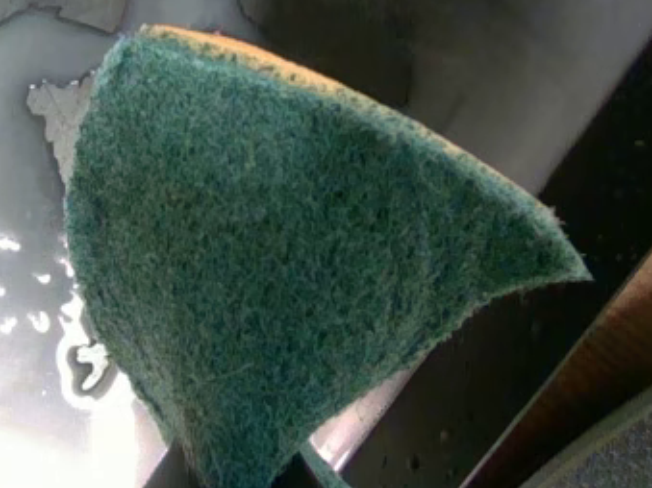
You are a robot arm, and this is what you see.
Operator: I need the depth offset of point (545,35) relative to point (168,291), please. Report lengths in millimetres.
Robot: 94 mm
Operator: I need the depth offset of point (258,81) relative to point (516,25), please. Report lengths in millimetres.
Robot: -92 mm
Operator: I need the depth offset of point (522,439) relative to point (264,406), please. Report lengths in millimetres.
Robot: 122 mm
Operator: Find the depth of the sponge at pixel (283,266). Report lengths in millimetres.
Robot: 77 mm
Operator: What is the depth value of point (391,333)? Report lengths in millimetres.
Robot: 82 mm
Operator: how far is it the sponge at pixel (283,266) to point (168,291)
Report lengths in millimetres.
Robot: 15 mm
